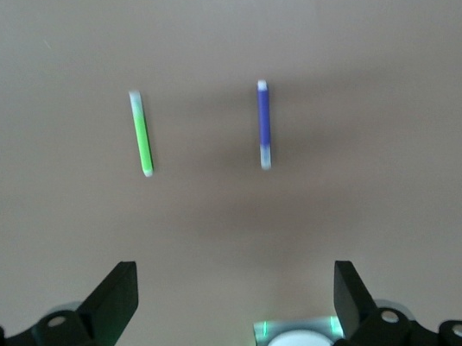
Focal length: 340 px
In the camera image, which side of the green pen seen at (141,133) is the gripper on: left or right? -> right
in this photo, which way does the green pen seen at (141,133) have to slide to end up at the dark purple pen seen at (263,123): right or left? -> right
